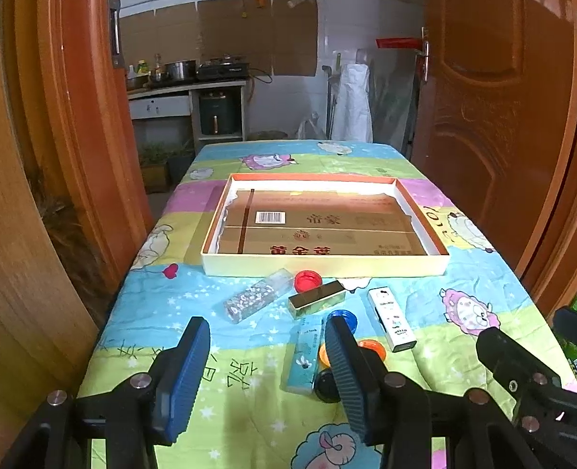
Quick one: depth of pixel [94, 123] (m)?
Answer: 0.258m
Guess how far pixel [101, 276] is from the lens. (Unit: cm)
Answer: 28.8cm
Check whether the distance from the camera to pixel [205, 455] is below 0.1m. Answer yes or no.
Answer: no
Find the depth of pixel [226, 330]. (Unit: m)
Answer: 0.271m
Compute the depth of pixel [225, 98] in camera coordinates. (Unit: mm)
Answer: 1715mm
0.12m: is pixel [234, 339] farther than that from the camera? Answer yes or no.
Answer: yes
